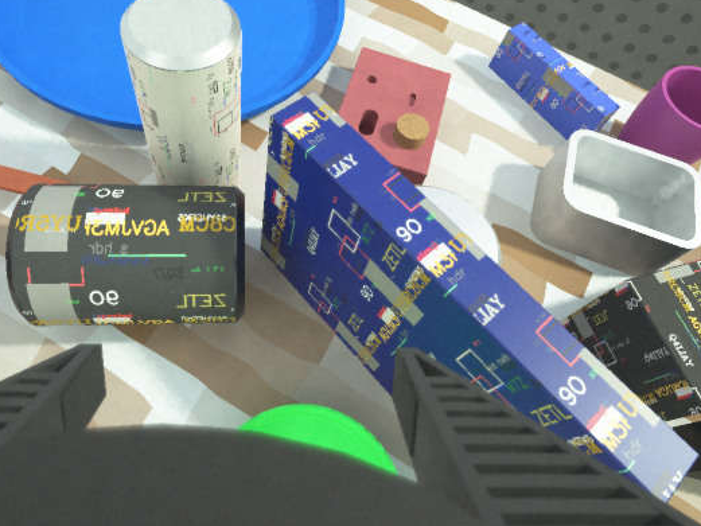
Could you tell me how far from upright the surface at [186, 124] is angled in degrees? about 0°
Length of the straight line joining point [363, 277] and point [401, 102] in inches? about 7.1 inches
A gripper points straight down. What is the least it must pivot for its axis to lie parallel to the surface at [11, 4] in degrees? about 65°
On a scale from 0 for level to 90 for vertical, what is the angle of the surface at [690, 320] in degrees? about 0°
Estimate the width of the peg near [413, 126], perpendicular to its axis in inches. about 0.9 inches
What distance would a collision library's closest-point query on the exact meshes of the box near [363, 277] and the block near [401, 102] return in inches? about 2.3 inches
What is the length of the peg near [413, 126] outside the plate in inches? about 0.4 inches
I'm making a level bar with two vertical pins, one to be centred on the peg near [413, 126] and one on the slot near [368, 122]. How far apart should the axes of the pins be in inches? about 1.1 inches
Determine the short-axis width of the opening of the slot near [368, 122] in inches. about 0.4 inches
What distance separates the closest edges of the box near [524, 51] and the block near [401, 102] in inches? about 2.2 inches
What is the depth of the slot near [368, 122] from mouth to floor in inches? about 0.8 inches
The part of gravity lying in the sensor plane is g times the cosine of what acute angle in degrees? about 62°
